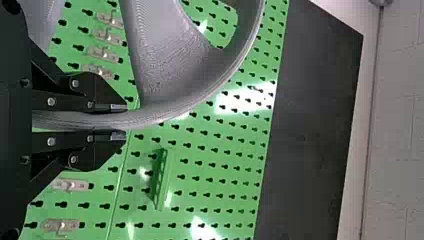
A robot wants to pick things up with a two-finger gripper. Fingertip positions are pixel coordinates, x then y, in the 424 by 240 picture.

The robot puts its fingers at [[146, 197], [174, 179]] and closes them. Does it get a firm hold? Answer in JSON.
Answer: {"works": true}

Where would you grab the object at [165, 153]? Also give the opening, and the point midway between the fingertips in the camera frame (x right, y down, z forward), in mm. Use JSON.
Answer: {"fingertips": [[154, 164], [171, 184]], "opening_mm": 78, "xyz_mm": [-141, 149, 606]}

